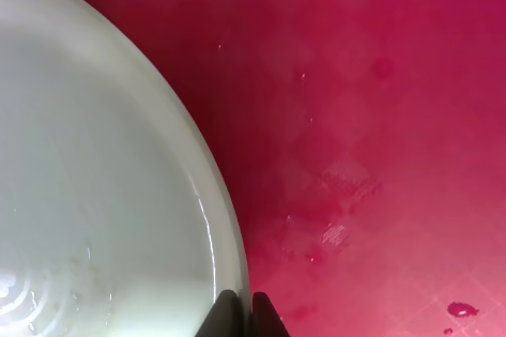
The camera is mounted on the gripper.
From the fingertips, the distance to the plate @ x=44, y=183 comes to 7.3 centimeters.
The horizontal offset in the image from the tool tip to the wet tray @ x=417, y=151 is 4.8 centimeters right.
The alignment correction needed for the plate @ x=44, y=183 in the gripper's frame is 6.3 centimeters left and 2.5 centimeters up.
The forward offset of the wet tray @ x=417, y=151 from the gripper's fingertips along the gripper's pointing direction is 1.9 centimeters.
